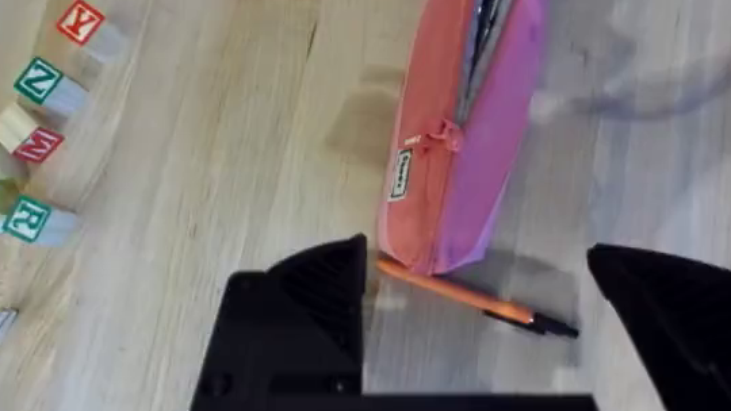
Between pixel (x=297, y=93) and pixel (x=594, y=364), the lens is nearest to pixel (x=594, y=364).
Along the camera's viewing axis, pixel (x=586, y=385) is 0.332 m out.
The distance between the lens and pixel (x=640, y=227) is 0.351 m.
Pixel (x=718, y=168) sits 0.356 m from the camera.
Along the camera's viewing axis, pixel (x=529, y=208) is 0.360 m out.
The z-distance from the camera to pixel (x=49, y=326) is 0.369 m.
